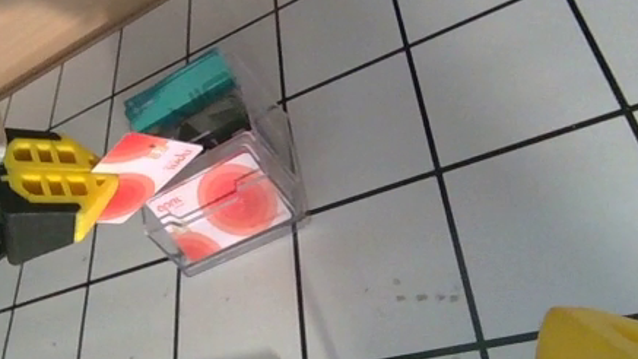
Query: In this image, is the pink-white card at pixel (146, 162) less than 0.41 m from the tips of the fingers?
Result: Yep.
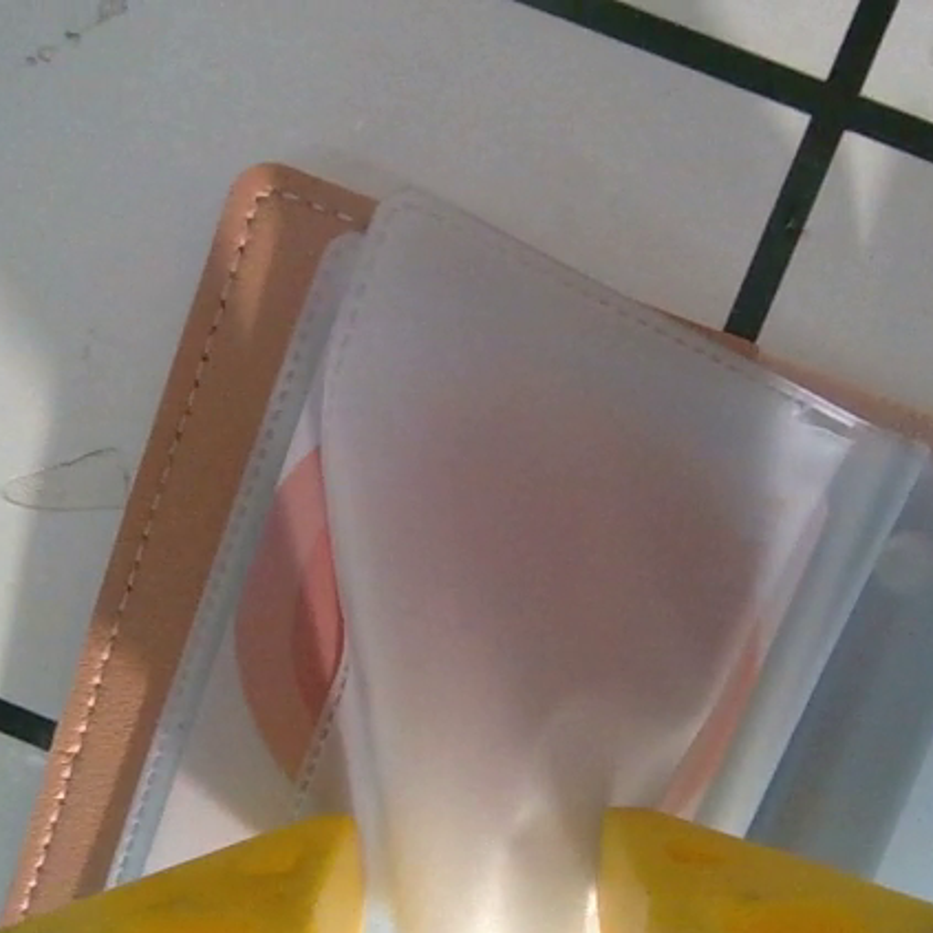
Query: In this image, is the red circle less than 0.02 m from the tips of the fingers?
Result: Nope.
